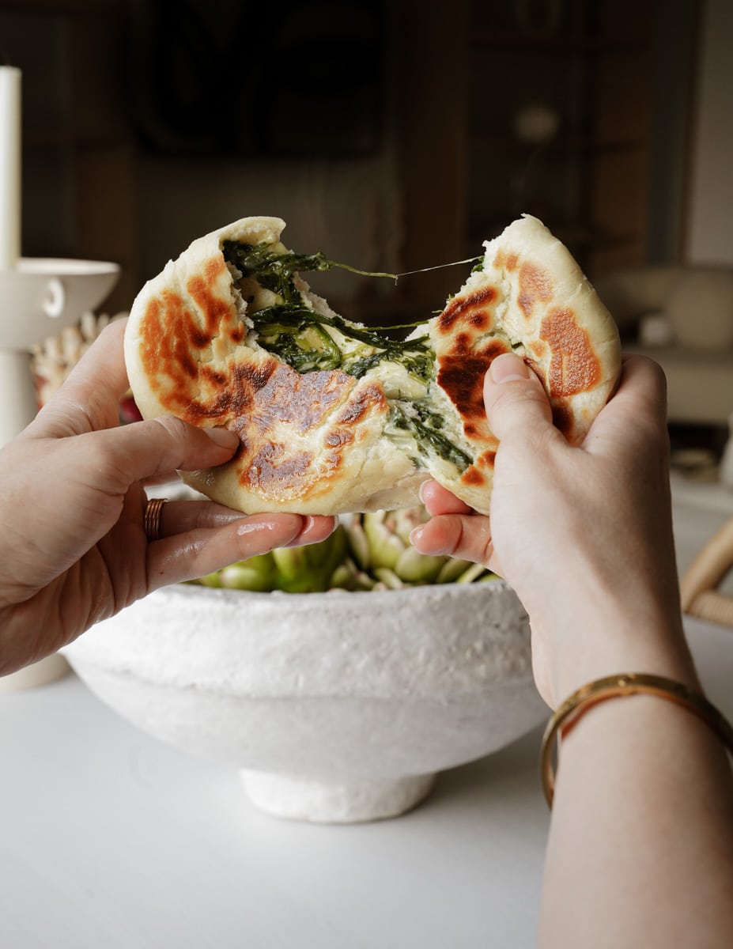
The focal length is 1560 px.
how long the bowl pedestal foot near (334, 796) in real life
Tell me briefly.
Probably 117 mm.
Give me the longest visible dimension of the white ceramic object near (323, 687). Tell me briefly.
About 281 mm, I think.
